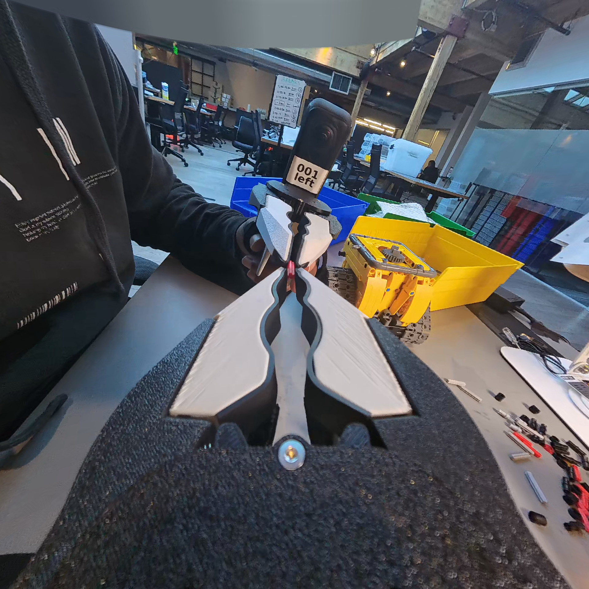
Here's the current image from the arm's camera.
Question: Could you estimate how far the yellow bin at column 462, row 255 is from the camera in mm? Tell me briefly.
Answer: 594 millimeters, roughly.

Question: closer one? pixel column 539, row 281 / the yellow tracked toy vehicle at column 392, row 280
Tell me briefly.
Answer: It's the yellow tracked toy vehicle at column 392, row 280.

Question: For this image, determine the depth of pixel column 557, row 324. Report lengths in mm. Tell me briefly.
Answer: 2370 millimeters.

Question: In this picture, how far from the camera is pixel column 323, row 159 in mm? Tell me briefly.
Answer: Around 251 millimeters.

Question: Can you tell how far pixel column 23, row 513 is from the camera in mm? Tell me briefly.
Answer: It's 138 millimeters away.

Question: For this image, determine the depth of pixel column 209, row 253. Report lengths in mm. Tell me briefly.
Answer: It's roughly 364 millimeters from the lens.

